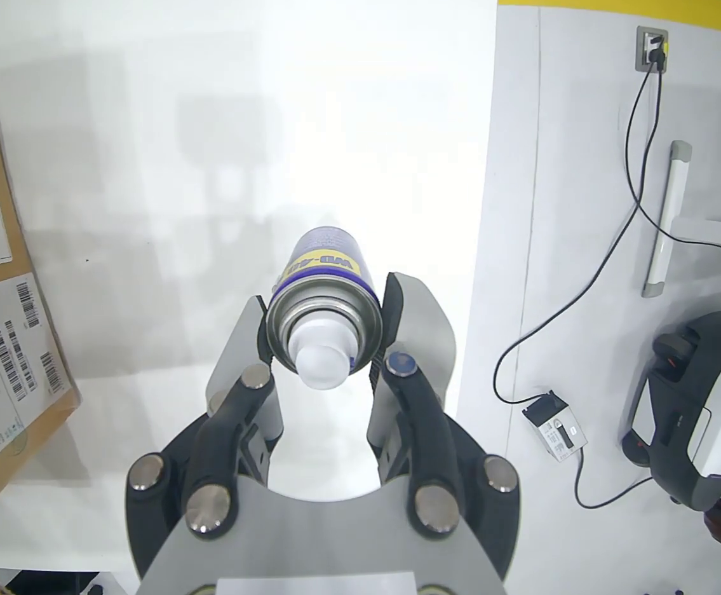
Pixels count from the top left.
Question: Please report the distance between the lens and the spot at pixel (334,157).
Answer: 22.0 cm

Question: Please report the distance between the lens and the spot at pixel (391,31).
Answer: 20.0 cm

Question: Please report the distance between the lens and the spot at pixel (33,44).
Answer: 15.8 cm

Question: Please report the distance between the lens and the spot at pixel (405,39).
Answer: 20.4 cm

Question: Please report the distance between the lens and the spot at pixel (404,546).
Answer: 5.5 cm

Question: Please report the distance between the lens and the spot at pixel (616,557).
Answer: 152.8 cm

